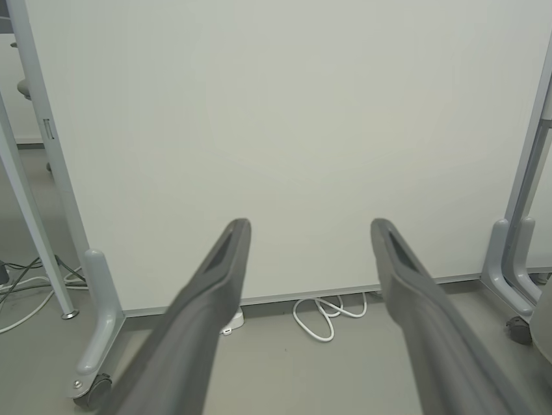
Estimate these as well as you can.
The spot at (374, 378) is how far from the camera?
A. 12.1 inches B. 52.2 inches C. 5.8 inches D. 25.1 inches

D

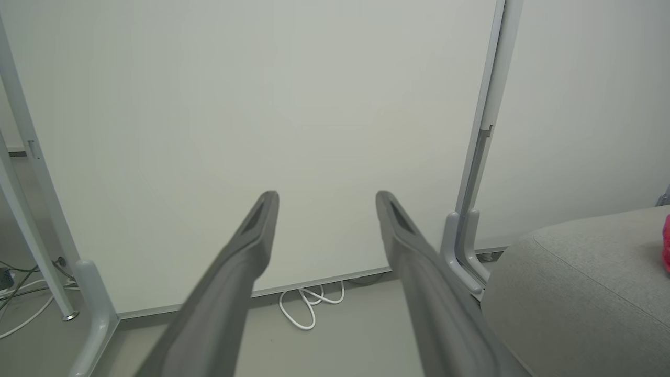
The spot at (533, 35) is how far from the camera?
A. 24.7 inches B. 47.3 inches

A

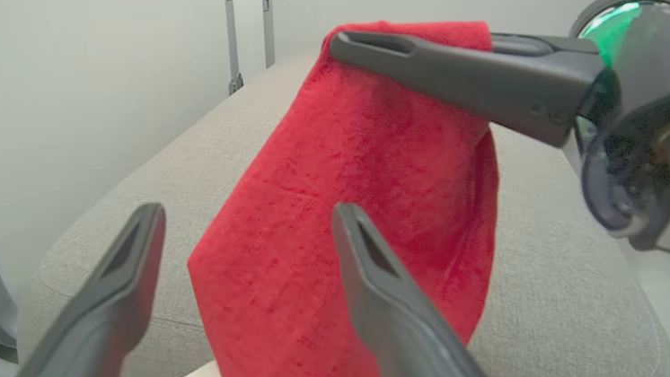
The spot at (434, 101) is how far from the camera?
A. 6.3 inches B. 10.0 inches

A

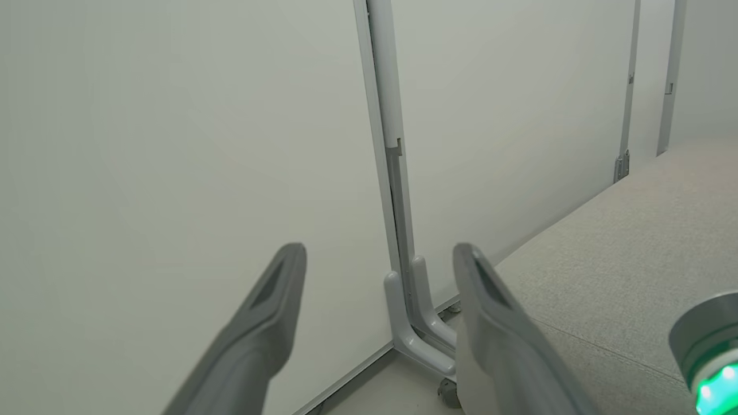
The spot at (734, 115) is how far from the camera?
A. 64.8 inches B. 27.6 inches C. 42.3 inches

C

